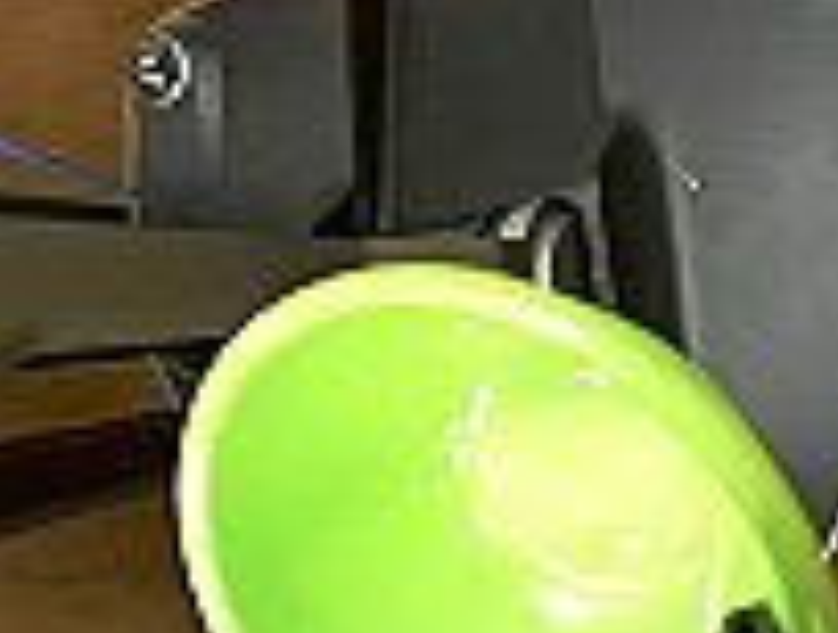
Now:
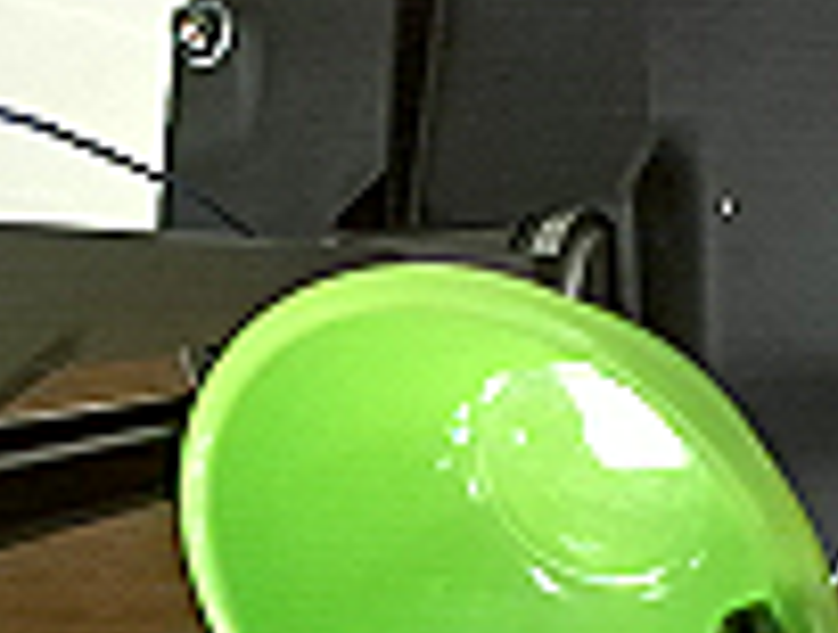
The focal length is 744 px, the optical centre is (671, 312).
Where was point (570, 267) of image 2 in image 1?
[538, 251]
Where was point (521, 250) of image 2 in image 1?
[488, 237]
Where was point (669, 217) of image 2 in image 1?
[633, 200]
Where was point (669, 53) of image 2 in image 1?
[617, 39]
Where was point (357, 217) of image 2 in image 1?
[330, 229]
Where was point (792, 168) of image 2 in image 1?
[748, 139]
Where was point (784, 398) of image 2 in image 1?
[762, 365]
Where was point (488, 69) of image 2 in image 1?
[445, 77]
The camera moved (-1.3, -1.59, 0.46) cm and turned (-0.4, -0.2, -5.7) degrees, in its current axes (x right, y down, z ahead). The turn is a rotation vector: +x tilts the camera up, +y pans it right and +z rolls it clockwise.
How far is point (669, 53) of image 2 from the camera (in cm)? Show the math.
Same point in image 1: (617, 39)
Lens distortion: small
Without the rotation = (617, 39) rotated by (0.4, 0.2, 5.7) degrees = (647, 29)
Shift in y = 29 − 53 = -24 px
Pixels from centre = 29 − 312 = -283 px
Depth = (focal length × move down − pixels from centre × move ahead) / shift = (744 × (-1.59) − (-283) × 0.46) / (-24) = (-1182.96 − (-130.18)) / (-24) = -1052.78 / (-24) = 43.9 cm
